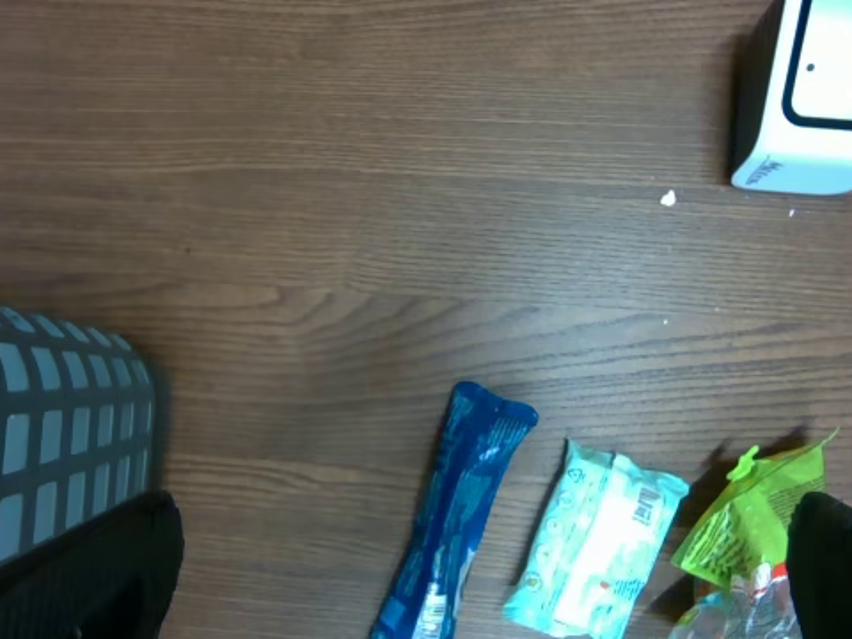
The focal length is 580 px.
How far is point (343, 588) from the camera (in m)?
0.40
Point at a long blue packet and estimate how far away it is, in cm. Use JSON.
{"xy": [492, 423], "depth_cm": 37.7}
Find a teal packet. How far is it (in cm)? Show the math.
Location: (613, 503)
Opposite edges: (539, 527), (650, 570)
Size in pixels = √((650 - 539)² + (570 - 527)²) = 119 px
True size ≈ 7.5 cm
Distance = focal length × true size / size in pixels = 580 × 7.5 / 119 = 36.6 cm
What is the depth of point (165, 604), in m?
0.09
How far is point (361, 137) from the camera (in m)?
0.42
